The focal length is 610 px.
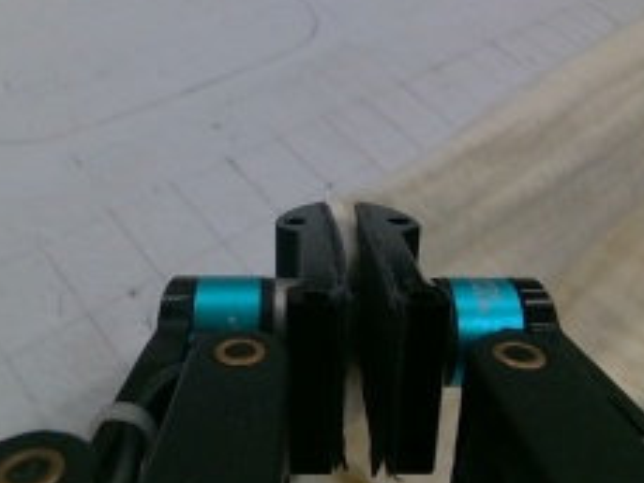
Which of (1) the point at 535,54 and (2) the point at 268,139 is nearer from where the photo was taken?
(2) the point at 268,139

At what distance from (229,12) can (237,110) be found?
0.06 metres

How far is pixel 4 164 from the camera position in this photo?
0.16m

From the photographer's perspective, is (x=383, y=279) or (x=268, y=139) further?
(x=268, y=139)

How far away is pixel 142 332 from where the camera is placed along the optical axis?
14.1 centimetres

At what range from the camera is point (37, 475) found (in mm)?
54

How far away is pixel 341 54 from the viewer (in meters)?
0.23

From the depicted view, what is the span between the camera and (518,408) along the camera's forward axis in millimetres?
63

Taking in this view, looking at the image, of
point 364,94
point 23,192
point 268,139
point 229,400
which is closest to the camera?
point 229,400

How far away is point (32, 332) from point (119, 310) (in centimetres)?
2.0

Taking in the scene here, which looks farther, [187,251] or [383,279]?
[187,251]

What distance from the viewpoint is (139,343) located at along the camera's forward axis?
0.455ft

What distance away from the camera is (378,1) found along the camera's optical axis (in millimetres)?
260

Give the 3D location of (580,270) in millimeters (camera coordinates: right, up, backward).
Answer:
(76, -9, -186)

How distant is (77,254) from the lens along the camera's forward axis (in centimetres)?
14.9

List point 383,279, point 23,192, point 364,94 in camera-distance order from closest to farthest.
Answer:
point 383,279
point 23,192
point 364,94

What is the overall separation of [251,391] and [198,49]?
6.86 inches

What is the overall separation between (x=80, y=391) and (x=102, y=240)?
0.04m

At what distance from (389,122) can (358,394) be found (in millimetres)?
134

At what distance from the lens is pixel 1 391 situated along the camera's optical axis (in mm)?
125

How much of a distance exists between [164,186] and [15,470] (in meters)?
0.12

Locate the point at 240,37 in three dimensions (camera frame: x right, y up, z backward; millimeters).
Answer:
(-30, 75, -221)

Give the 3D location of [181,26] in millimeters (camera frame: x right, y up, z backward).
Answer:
(-52, 79, -218)
